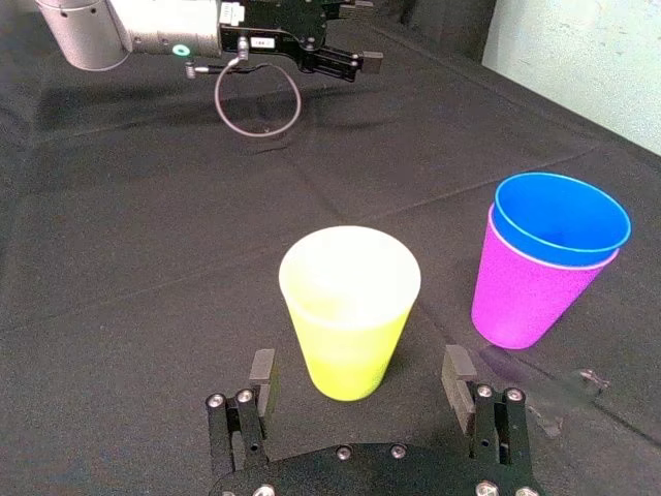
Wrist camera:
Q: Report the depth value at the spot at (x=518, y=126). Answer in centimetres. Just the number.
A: 46.3
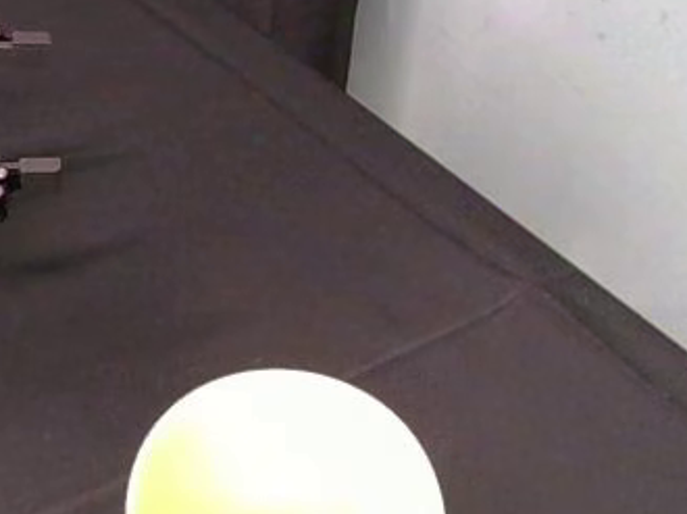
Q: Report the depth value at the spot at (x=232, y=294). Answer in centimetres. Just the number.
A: 43.8
